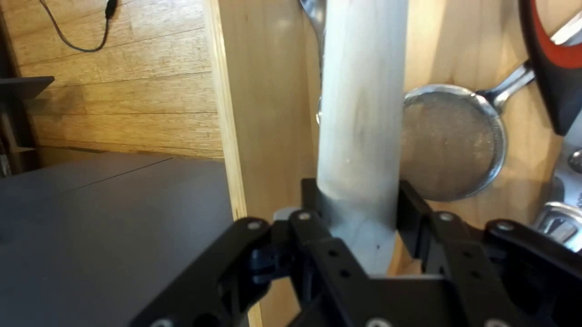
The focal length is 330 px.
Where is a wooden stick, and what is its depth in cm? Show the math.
Location: (358, 164)
Edges: (320, 133), (399, 137)
Span in pixels = √((399 − 320)² + (137 − 133)²) = 79 px
Physical span ≈ 3.6 cm
Distance = focal length × physical span ÷ span in pixels = 330 × 3.6 ÷ 79 = 15.0 cm
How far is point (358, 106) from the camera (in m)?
0.143
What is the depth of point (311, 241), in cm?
10.4
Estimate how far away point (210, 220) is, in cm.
61.5
